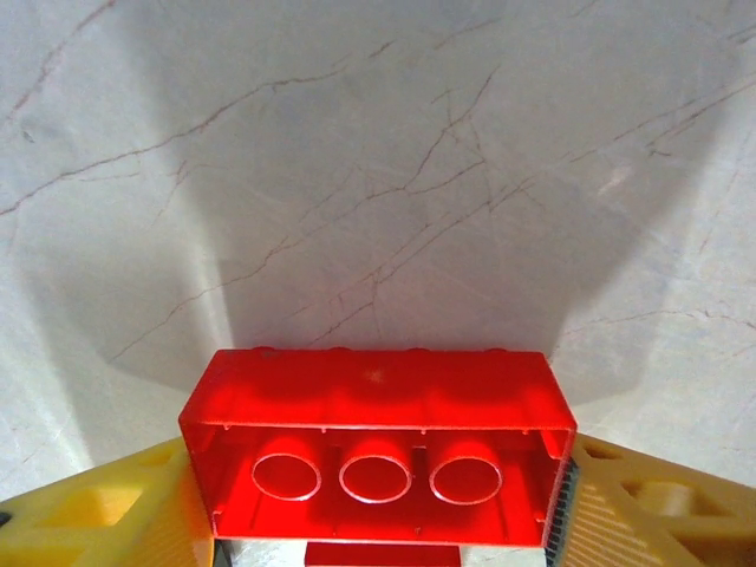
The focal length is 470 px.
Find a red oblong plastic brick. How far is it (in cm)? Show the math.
Location: (416, 445)
Endpoints: (185, 441), (570, 449)
Size in the image = √((570 - 185)² + (449 - 441)²) = 385 px
Actual size ≈ 6.3 cm
Depth = focal length · actual size / size in the image = 470 · 6.3 / 385 = 7.7 cm
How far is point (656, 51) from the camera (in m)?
0.068
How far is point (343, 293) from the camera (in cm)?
9.0
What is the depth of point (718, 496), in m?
0.065
